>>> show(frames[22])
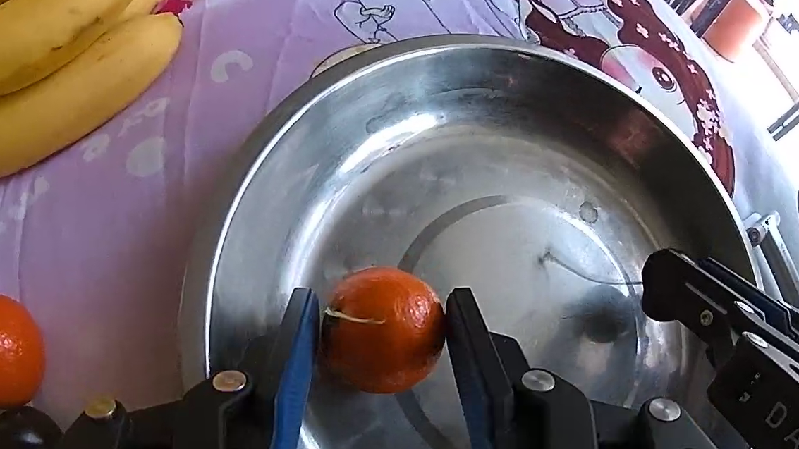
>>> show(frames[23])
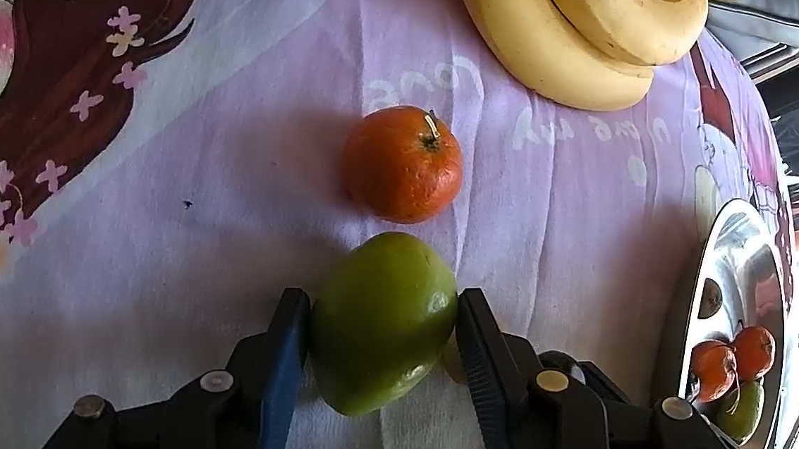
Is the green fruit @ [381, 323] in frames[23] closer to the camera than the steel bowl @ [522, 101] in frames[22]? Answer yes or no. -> yes
